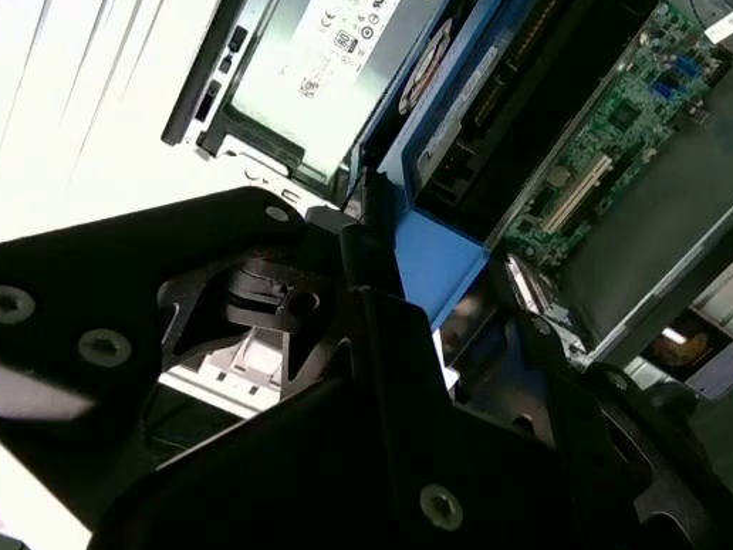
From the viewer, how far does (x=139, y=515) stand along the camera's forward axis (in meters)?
0.058

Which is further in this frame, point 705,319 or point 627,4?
point 705,319

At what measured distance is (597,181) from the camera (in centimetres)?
49.5

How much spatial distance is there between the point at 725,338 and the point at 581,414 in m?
0.620

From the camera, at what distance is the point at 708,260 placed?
14.58 inches

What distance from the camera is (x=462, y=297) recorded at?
0.461 feet

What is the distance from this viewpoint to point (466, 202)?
135 millimetres

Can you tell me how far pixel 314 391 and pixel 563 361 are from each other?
5.8 centimetres

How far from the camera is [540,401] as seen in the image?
0.098m

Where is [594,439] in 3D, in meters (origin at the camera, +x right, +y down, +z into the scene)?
(0.037, 0.027, 0.090)

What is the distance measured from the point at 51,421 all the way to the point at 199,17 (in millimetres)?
292

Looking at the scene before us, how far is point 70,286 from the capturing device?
7.4cm

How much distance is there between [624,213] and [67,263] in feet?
1.635

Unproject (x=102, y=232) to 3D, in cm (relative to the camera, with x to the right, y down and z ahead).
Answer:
(-3.9, -0.6, 8.4)

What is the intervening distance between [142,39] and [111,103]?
6.4 cm

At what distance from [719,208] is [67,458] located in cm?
41.6

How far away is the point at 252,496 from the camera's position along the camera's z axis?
0.064m

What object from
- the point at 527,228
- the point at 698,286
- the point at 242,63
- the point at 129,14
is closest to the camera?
the point at 242,63

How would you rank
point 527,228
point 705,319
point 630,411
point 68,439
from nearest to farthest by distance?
point 68,439, point 630,411, point 527,228, point 705,319

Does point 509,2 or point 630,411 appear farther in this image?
point 509,2

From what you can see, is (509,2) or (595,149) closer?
(509,2)

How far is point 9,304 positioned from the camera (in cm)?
6.8

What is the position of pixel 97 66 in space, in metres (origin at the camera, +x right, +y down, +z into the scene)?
(-0.228, -0.177, 0.479)
